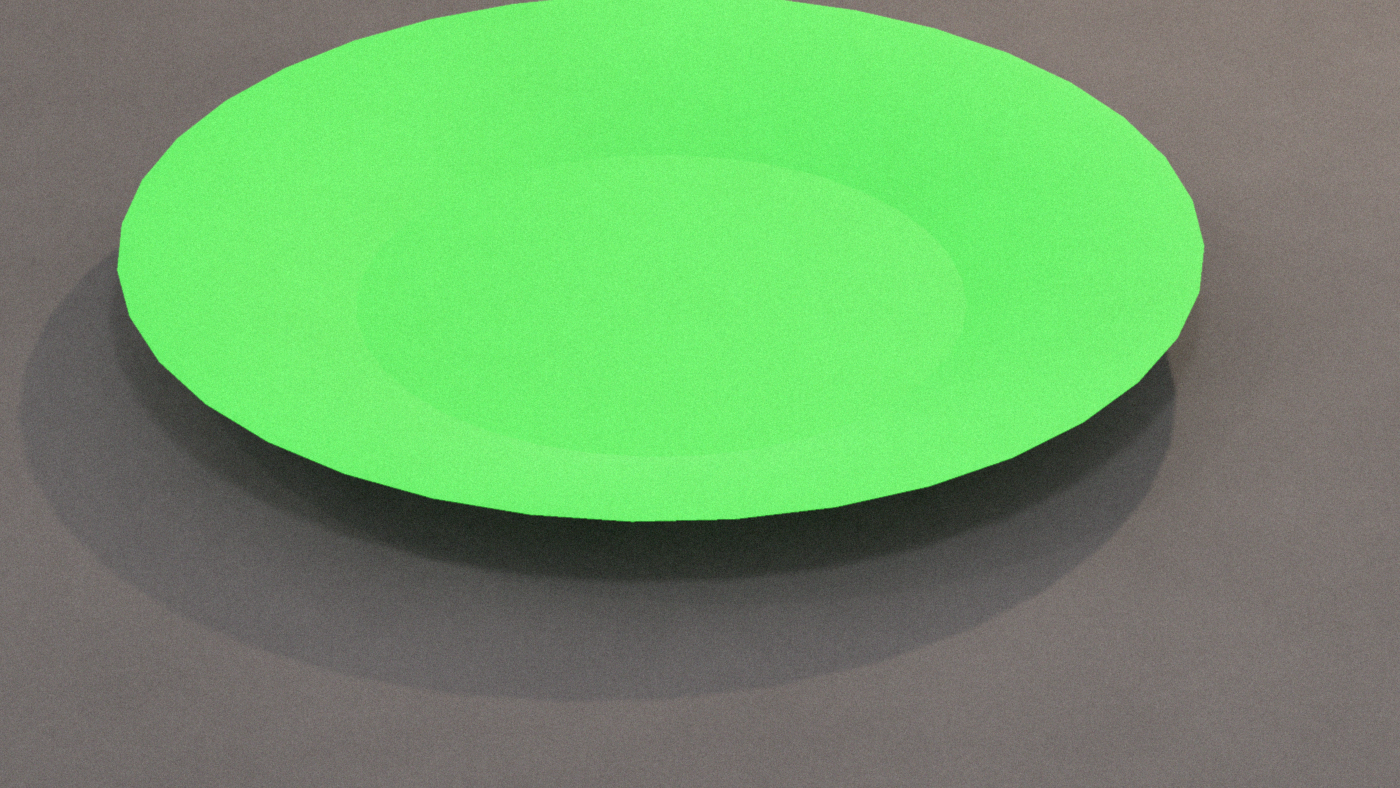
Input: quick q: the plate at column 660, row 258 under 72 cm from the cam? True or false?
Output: false
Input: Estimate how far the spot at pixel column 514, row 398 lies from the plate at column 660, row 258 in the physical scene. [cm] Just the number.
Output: 5.3
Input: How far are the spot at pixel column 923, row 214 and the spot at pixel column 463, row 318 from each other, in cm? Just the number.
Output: 8.7
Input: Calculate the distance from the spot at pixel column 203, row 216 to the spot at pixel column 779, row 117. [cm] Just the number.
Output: 11.0
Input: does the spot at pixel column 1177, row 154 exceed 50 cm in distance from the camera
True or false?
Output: true
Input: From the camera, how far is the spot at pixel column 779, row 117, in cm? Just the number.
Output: 97.5
